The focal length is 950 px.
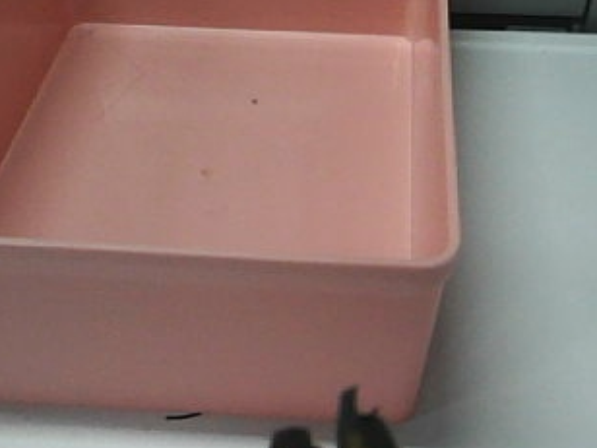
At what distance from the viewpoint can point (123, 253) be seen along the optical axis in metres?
0.323

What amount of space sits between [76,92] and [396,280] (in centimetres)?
30.7

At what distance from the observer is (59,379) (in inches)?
15.05

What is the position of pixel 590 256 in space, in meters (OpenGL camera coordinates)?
(0.143, -0.016, -0.465)

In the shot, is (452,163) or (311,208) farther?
(311,208)

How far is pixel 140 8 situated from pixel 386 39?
0.157 m

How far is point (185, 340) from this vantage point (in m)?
0.357

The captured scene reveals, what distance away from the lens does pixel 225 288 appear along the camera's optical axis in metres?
0.332

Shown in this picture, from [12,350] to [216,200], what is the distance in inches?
6.03

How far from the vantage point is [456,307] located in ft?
1.445

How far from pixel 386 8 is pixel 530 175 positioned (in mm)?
155

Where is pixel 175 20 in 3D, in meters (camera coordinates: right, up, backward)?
(-0.079, 0.130, -0.614)

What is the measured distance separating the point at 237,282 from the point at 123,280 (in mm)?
40

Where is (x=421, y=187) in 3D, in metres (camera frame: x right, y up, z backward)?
(0.058, 0.017, -0.445)

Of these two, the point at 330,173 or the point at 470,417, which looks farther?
the point at 330,173

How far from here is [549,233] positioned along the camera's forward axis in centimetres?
47.7

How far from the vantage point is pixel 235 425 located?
0.393 meters

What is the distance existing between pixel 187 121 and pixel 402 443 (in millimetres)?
240

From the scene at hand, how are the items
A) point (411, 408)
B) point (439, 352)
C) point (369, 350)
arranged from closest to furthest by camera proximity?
point (369, 350) < point (411, 408) < point (439, 352)

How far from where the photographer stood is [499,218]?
0.486 m

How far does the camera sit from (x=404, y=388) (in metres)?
0.373

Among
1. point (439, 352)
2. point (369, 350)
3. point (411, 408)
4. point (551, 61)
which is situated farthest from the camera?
point (551, 61)

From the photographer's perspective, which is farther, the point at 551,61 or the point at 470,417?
the point at 551,61
